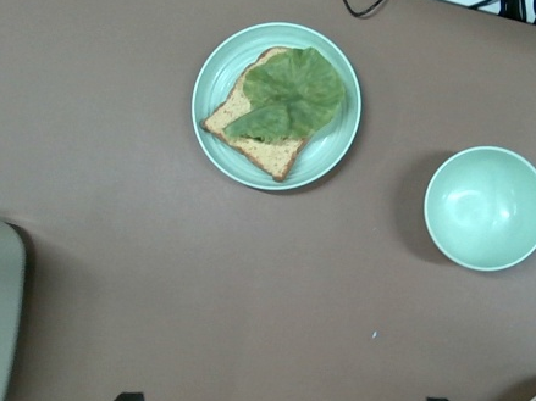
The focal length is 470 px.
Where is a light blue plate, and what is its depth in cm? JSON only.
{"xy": [239, 50], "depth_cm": 57.1}
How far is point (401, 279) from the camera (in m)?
0.565
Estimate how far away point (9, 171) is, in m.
0.590
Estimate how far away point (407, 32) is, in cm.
57.4
